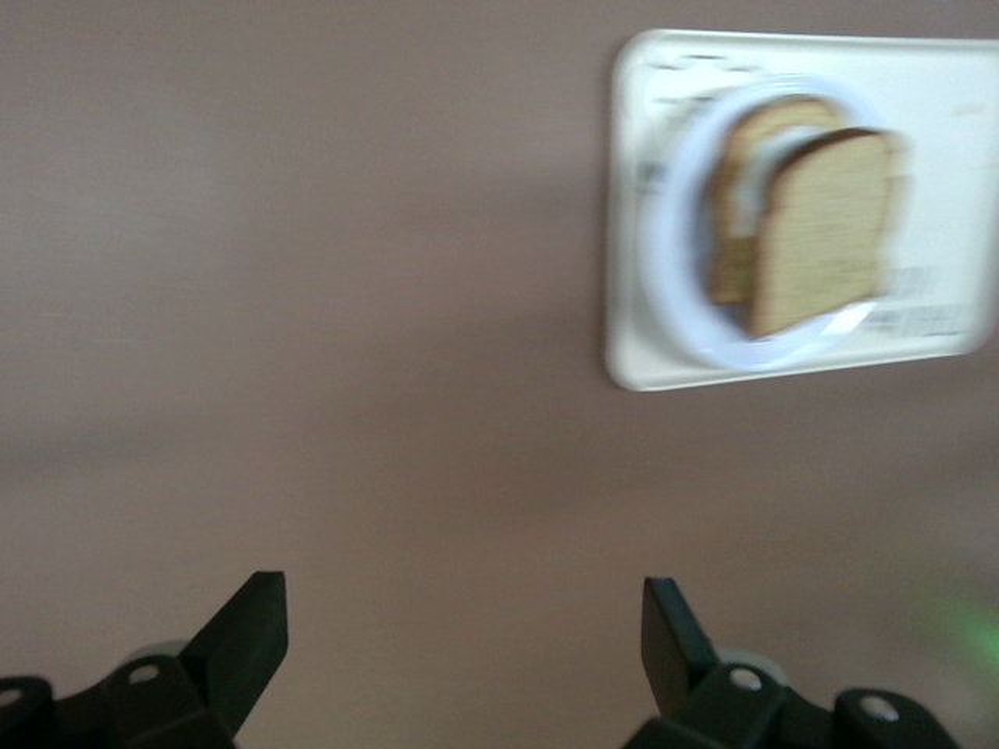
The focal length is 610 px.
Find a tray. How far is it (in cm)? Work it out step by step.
Location: (937, 92)
Endpoints: (801, 36), (801, 373)
Span in pixels = 373 - 36 = 337 px
True span ~ 27.1 cm
Depth = focal length * true span / span in pixels = 610 * 27.1 / 337 = 49.1 cm
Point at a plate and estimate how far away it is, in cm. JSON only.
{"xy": [673, 250], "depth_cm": 47.7}
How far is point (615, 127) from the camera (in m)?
0.439
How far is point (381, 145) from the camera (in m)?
0.402
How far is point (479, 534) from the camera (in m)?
0.505
